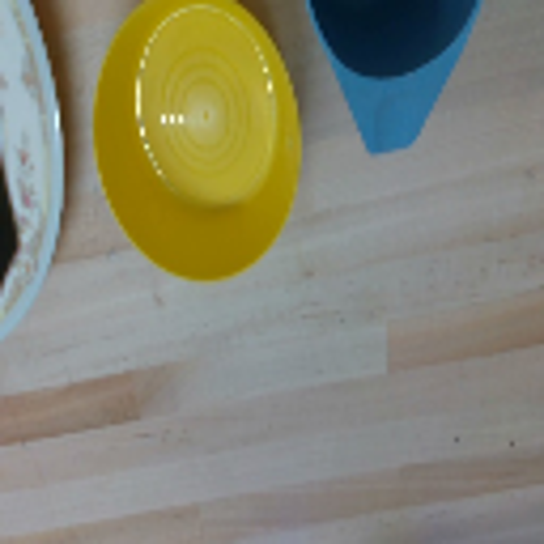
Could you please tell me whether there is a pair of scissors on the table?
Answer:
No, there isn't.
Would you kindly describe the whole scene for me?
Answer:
A light wooden surface made of joined strips fills most of the view. A round yellow dish sits near the top, with part of a blue container to its right. At the left edge is part of a pale, patterned dish with something dark on it.
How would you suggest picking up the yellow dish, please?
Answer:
Grip it gently by its rim and keep it level as you lift it.
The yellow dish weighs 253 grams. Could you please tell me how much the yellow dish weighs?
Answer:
253 grams.
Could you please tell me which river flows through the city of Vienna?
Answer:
The Danube flows through Vienna.
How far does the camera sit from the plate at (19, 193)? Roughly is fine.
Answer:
The depth is 0.35 m.
